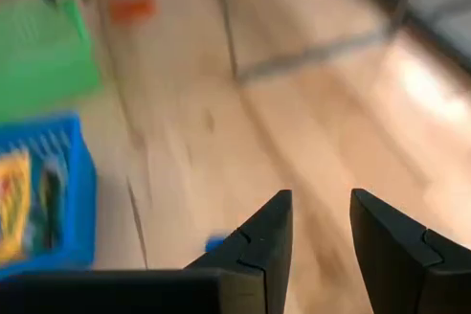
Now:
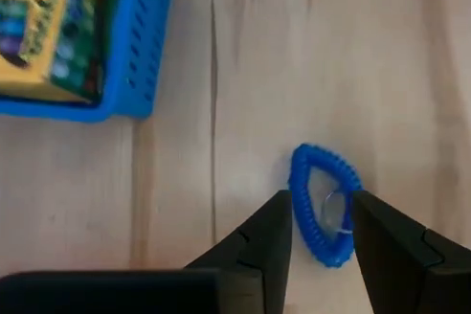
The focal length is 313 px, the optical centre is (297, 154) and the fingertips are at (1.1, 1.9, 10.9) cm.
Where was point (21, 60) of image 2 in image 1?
out of view
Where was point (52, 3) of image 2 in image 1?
[20, 201]
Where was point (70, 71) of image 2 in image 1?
[33, 241]
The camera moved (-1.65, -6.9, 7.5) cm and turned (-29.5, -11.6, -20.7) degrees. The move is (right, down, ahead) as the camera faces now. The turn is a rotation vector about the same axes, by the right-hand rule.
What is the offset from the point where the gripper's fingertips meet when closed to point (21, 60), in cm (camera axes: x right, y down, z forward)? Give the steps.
Same point in image 1: out of view, so can't triangulate
Estimated depth ≈ 12.0 cm
Right of the camera = (x − centre x) × depth / focal length = (21 − 297) × 12.0 / 313 = -10.6 cm
Down from the camera = (y − centre y) × depth / focal length = (60 − 154) × 12.0 / 313 = -3.6 cm
Offset = (right, down, depth) − fingertips = (-10.6, -3.6, 12.0) − (1.1, 1.9, 10.9) = (-11.7, -5.5, 1.1) cm
Is that point where the fingertips would close? no
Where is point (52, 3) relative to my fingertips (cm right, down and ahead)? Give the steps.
Same point in image 1: (20, 201)
Lens distortion: small
Without the rotation = (20, 201) rotated by (29.5, 11.6, 20.7) degrees = (119, -50)
Parallax in x = 119 − 52 = 67 px
Pixels from centre = 119 − 297 = -178 px
Depth = (focal length × move right − pixels from centre × move ahead) / parallax = (313 × (-1.65) − (-178) × 7.5) / 67 = (-516.45 − (-1335)) / 67 = 818.55 / 67 = 12.2 cm
Right of the camera ≈ -9.7 cm
Down from the camera ≈ -6.0 cm
Offset = (right, down, depth) − fingertips = (-9.7, -6.0, 12.2) − (1.1, 1.9, 10.9) = (-10.8, -7.9, 1.3) cm
Is that point where the fingertips would close? no
